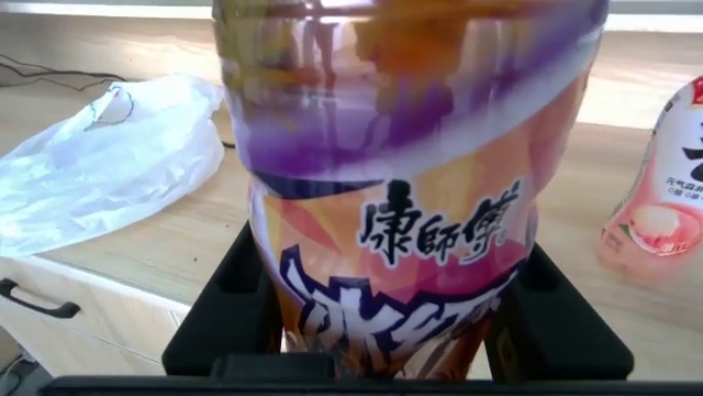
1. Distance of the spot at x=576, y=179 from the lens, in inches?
roughly 16.3 inches
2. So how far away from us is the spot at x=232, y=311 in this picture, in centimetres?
roughly 7.5 centimetres
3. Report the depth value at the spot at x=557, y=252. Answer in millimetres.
roughly 326 millimetres
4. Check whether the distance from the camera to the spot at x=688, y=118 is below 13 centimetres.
no
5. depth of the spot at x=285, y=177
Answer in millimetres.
roughly 62 millimetres
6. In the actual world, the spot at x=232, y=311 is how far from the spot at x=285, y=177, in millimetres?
roughly 33 millimetres
